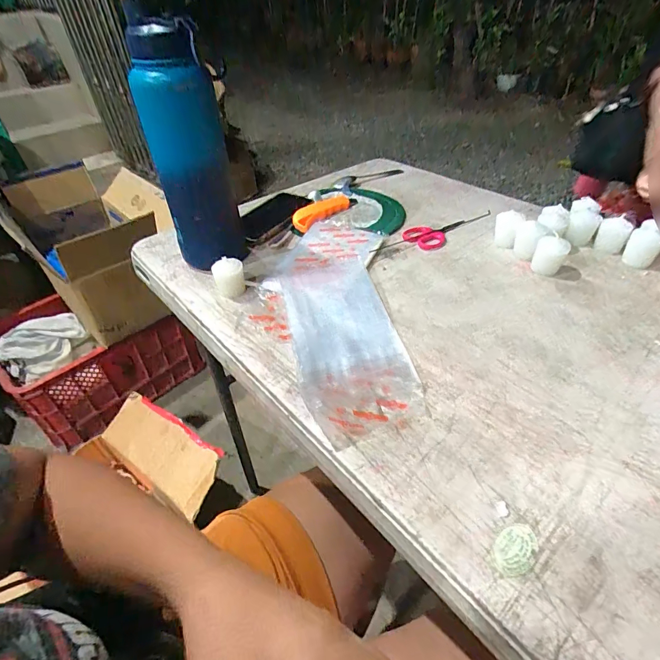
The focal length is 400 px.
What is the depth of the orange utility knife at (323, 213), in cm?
67.5
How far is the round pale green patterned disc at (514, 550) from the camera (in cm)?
28.5
